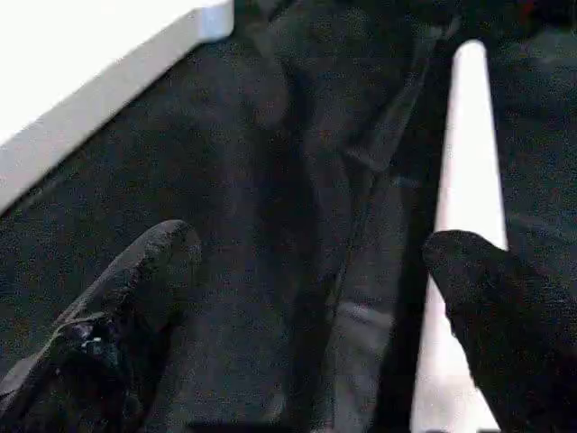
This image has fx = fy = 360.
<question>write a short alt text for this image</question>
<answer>Two dark gripper fingers over black fabric, with a long white rod and the edge of a white panel in view.</answer>
<question>How far is the spot at pixel (108, 408) located from the loose white leg at (468, 179)?</question>
<answer>Approx. 19.6 cm.</answer>
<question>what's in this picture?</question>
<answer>A blurry wrist-camera view shows two black gripper fingertips at the bottom, a tapered white rod on the right, and part of a white slab at the top left, all over a creased black covering.</answer>
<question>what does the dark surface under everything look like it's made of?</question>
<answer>It looks like black fabric or thin sheeting, with visible creases.</answer>
